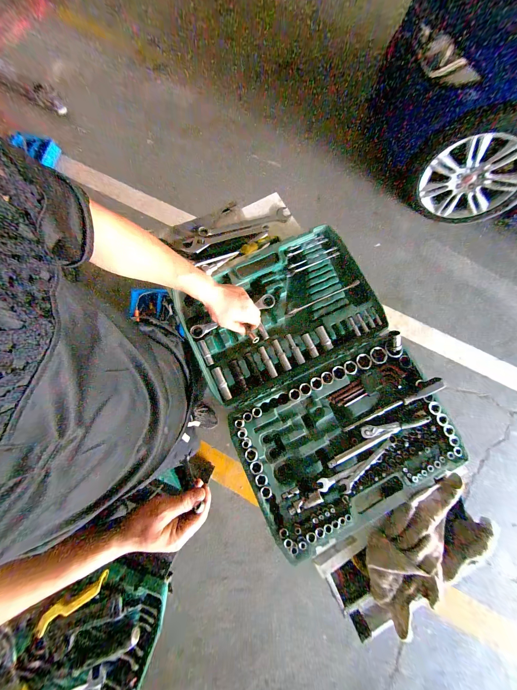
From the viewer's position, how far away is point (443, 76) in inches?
35.75

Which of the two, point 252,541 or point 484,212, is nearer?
point 252,541

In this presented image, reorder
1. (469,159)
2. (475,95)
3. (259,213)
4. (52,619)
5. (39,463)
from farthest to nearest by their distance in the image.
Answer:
(469,159) → (475,95) → (259,213) → (52,619) → (39,463)

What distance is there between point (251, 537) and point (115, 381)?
3.921 feet

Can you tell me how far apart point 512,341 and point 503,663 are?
162.3 centimetres

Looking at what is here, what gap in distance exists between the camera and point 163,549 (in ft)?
0.95

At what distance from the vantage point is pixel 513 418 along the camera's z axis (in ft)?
3.99

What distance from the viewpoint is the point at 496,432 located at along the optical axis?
1.22 m

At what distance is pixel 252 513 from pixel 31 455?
1.21 m

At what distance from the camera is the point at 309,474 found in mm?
450

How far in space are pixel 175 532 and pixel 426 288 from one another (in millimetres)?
1781

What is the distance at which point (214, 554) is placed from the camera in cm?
108.3

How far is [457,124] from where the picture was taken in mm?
1007

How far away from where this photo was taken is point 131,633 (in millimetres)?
393

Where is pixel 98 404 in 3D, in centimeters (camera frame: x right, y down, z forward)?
(-16.4, 6.1, 22.7)

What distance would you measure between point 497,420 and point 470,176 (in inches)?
51.36

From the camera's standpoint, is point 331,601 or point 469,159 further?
point 331,601

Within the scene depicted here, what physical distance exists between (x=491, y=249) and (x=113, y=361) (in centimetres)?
189.8

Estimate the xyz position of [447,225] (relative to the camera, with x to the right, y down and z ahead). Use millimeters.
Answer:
(1132, -714, 1320)

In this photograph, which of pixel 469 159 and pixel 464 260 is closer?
pixel 469 159

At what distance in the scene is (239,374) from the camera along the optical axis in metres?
0.50

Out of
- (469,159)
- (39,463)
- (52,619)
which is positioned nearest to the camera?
(39,463)

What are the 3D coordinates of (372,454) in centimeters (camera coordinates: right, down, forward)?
(24.1, 23.1, 46.5)
